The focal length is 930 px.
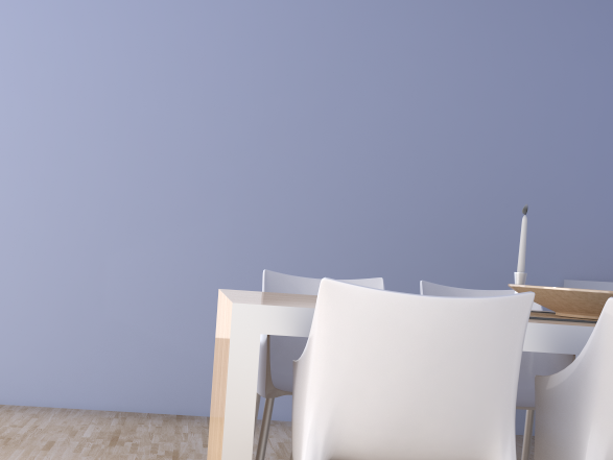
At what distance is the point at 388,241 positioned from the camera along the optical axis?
16.0 ft

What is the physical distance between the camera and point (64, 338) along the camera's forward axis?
4660 mm

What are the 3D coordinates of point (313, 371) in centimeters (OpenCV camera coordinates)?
(1, 29, 190)

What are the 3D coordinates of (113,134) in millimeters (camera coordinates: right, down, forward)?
(-990, -492, 4727)

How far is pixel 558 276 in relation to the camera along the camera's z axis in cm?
500

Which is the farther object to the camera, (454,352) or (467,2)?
(467,2)

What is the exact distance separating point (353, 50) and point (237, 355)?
10.2ft

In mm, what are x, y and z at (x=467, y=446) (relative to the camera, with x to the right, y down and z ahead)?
(331, 449, 1914)

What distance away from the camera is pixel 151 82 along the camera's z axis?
4762 mm

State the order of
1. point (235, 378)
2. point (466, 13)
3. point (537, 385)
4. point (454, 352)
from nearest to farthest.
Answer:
point (454, 352) < point (235, 378) < point (537, 385) < point (466, 13)

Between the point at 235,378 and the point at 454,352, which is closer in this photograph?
the point at 454,352

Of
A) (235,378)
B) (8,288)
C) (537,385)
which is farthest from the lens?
(8,288)

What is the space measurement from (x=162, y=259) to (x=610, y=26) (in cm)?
266

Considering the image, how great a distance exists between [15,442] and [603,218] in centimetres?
321

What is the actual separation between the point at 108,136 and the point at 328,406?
124 inches

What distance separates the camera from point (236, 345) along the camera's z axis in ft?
6.82

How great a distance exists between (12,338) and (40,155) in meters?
0.95

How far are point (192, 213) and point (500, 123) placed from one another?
169 cm

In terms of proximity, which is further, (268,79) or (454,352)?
(268,79)

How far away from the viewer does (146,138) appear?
187 inches

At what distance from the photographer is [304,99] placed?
15.9ft

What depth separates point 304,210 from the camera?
4.84 metres

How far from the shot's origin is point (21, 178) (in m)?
4.66
